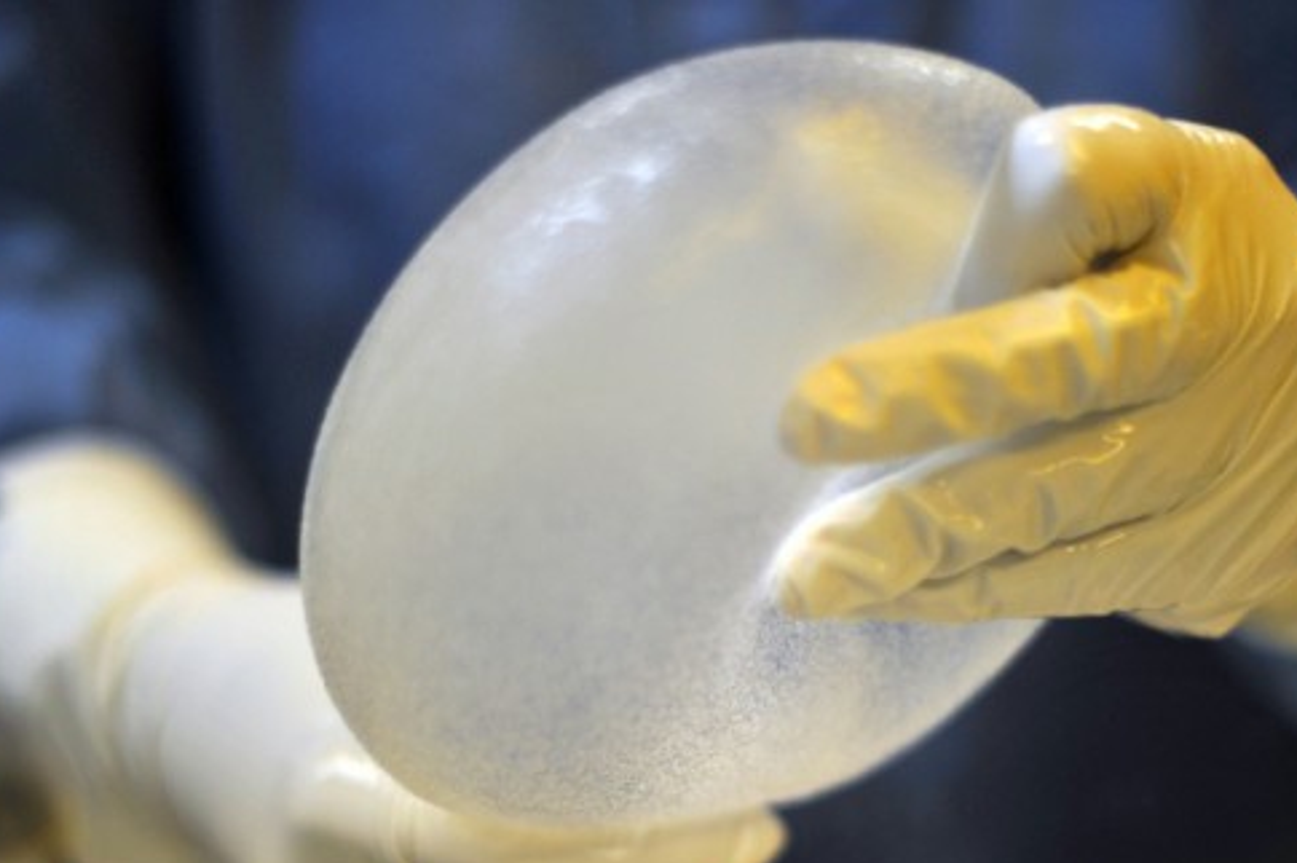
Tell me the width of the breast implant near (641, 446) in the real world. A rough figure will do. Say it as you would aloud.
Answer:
thirteen centimetres
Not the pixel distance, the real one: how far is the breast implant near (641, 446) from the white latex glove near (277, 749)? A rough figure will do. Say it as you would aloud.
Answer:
sixteen centimetres
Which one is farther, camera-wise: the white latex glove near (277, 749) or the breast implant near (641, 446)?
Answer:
the white latex glove
